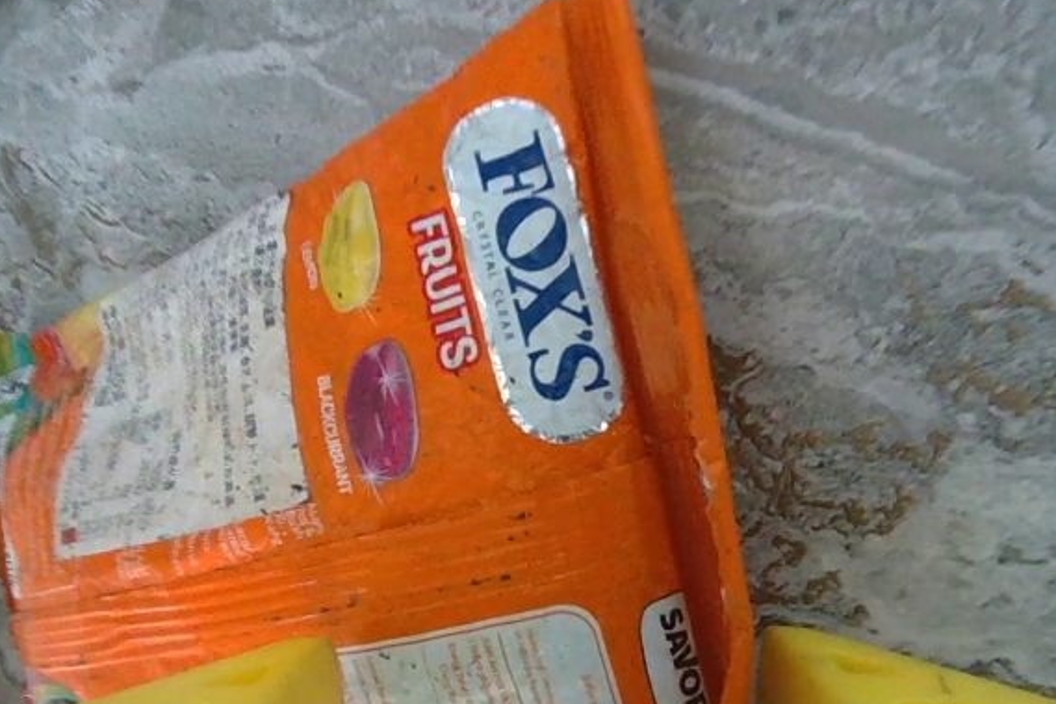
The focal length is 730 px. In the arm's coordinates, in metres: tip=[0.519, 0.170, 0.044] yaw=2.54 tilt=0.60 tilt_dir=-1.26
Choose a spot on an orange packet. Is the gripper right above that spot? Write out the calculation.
Orange packet: at (503, 541)
Going straight down, the gripper lands at: (550, 667)
Gap right in the image ≈ -0.002 m
Gap up in the image ≈ 0.018 m
Image right, in the arm's axes = (cos(yaw), sin(yaw)) = (cos(2.54), sin(2.54)) = (-0.824, 0.566)
Image up, in the arm's axes = (-sin(yaw), cos(yaw)) = (-0.566, -0.824)
Move = gap right · image right + gap up · image up = -0.002 · (-0.824, 0.566) + 0.018 · (-0.566, -0.824) = (-0.009, -0.016) m
Target = tip + move = (0.519, 0.170) + (-0.009, -0.016) = (0.510, 0.154) m
Distance to move = √((-0.009)² + (-0.016)²) = 0.018 m
Lined up (within 0.02 m)? 0.018 < 0.02, so yes
